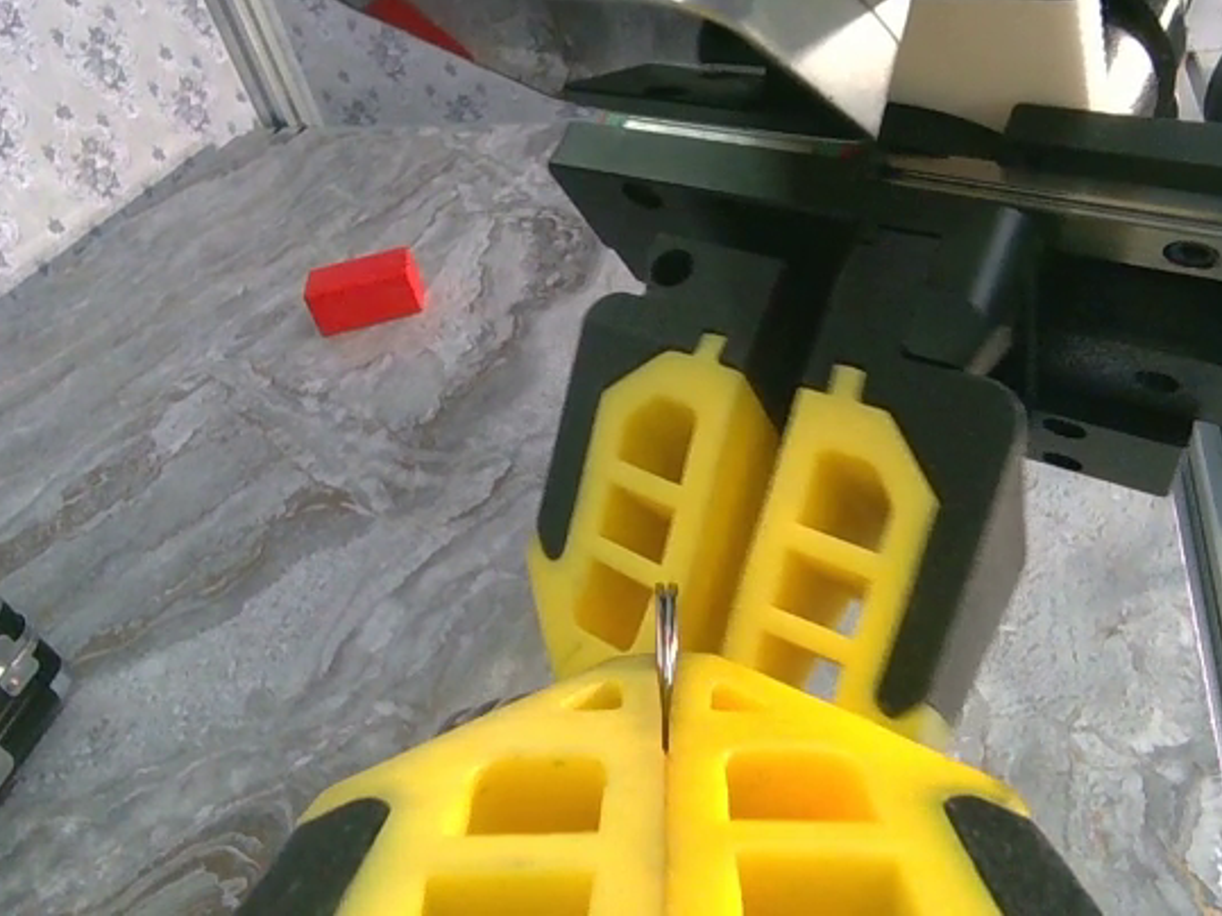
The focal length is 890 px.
Taking its longest dimension, the red block at pixel <368, 291> measures about 6.4 centimetres.
The estimated width of the red block at pixel <368, 291> is 3.8 centimetres.
The distance between the camera and the red block at pixel <368, 291> comes out to 50.1 centimetres.
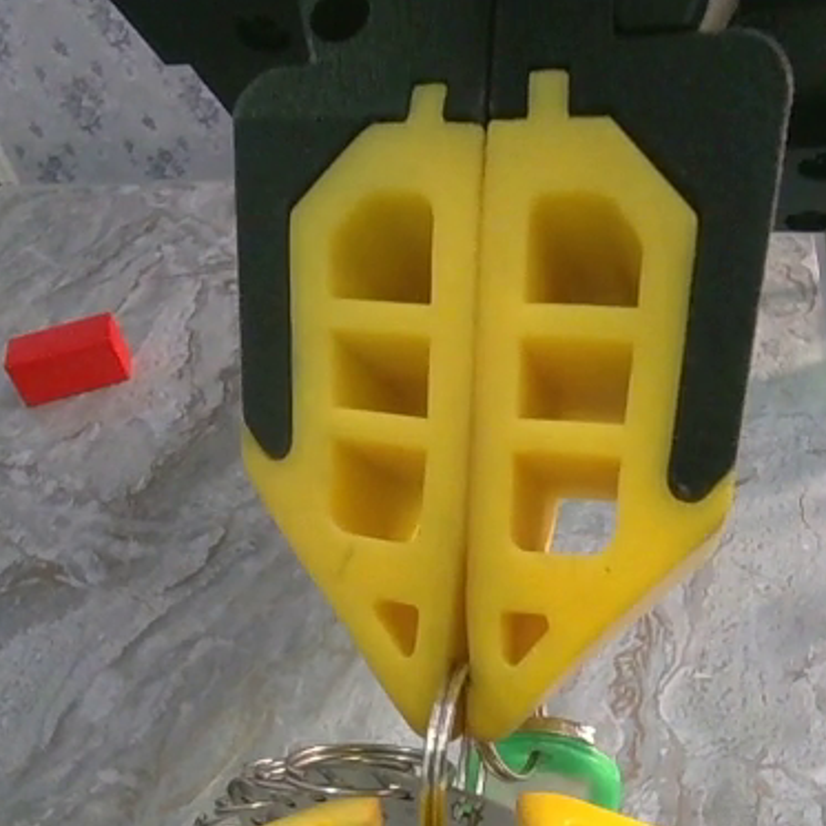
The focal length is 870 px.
The distance between the camera and the red block at pixel <83, 355> comes out to 47.9 centimetres.
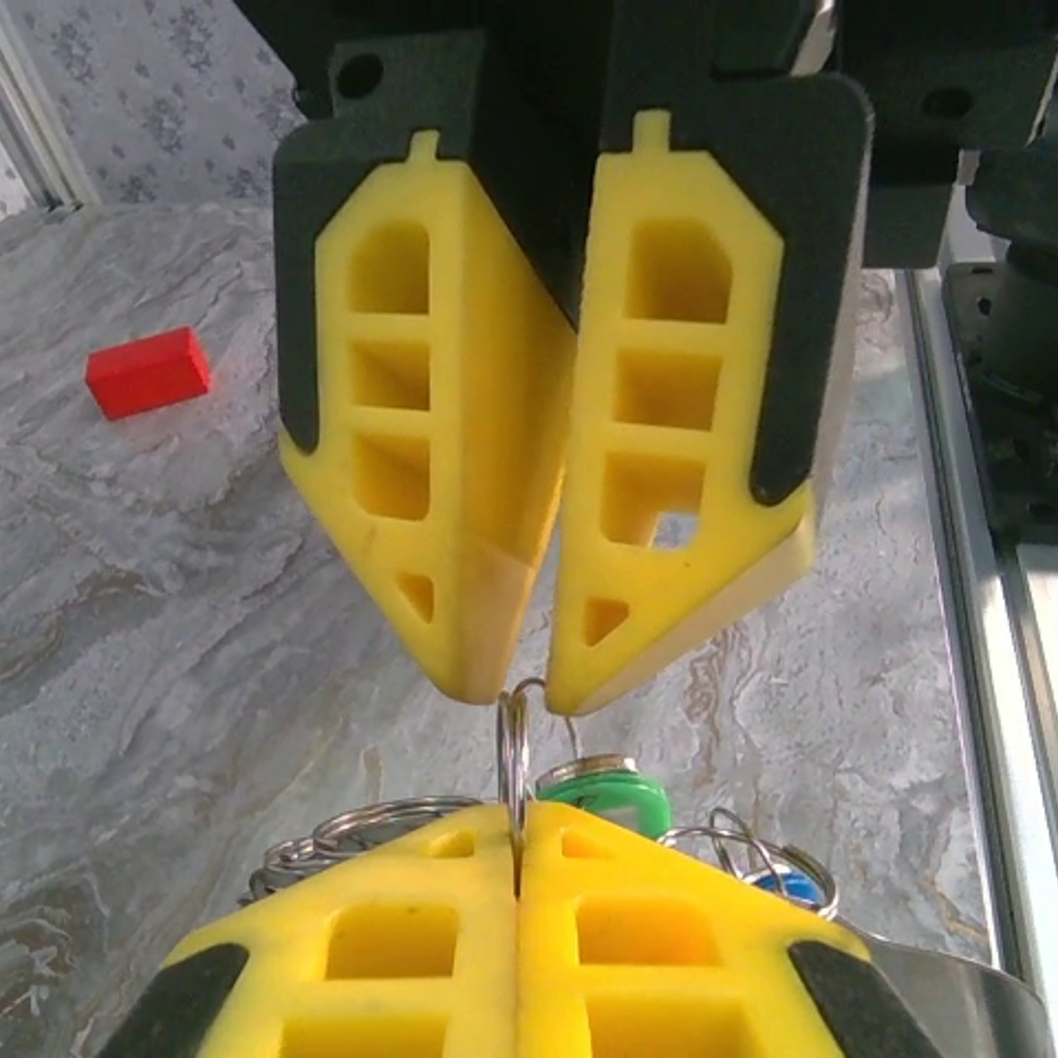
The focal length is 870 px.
The distance between the camera and the red block at pixel <139, 375> comes out to 48.0 centimetres.
